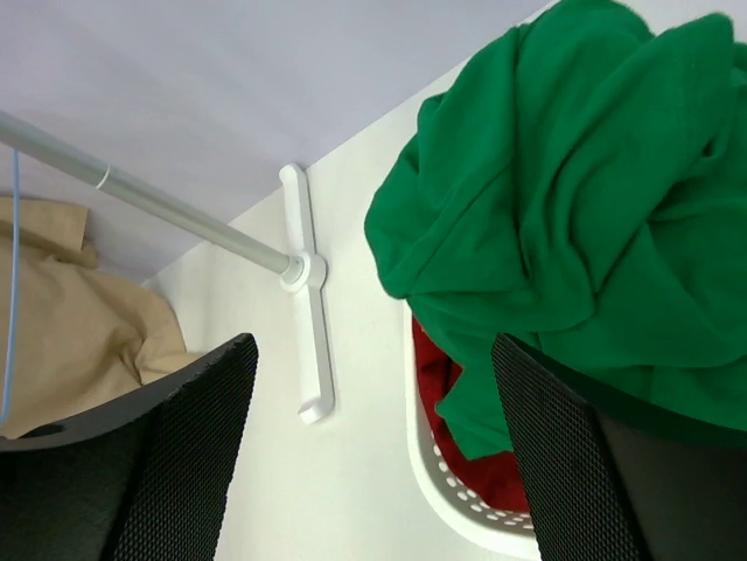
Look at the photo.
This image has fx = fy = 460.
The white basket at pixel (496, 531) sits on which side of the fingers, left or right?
right
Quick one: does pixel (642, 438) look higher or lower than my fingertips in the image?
lower
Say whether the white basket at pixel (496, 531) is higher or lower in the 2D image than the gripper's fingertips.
lower
